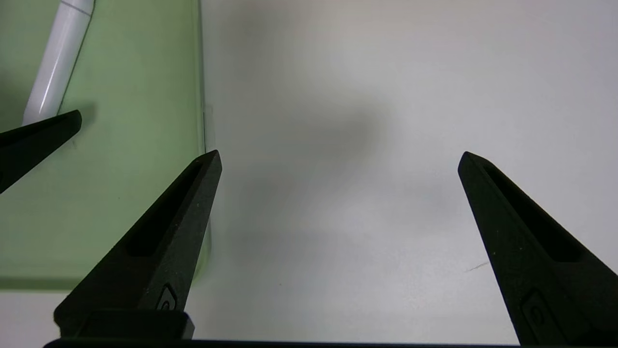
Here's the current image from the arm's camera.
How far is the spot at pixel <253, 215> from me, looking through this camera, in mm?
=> Around 239 mm
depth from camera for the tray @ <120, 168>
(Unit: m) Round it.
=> Around 0.24 m
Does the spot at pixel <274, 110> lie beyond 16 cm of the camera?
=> Yep
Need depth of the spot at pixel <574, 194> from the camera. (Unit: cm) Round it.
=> Around 22 cm
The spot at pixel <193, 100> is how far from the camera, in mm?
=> Around 237 mm
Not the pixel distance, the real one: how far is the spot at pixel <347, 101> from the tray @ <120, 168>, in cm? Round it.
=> Around 18 cm
